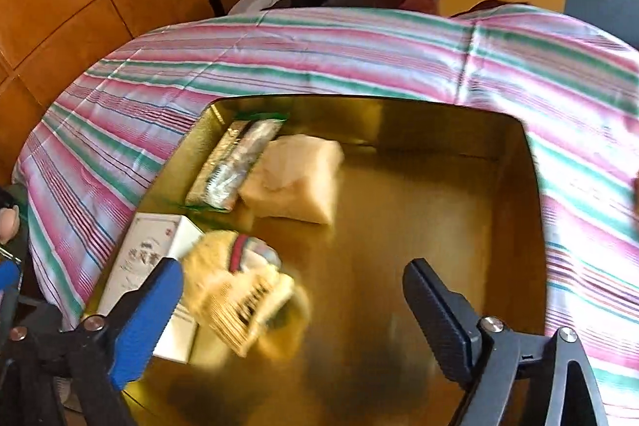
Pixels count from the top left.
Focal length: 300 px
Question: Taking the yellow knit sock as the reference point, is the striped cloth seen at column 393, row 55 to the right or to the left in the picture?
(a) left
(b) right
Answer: b

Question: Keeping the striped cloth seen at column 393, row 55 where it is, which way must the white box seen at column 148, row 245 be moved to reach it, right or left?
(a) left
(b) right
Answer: b

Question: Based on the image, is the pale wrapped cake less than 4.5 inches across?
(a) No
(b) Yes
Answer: b

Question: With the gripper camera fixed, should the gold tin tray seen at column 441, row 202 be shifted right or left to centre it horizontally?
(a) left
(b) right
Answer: a

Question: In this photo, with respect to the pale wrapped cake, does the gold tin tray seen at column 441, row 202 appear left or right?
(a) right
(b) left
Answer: a

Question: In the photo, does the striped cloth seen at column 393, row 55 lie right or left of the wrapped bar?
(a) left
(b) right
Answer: b

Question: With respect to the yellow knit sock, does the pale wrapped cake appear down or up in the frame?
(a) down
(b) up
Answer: b

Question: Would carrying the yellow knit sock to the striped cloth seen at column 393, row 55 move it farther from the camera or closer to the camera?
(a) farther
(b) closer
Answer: a

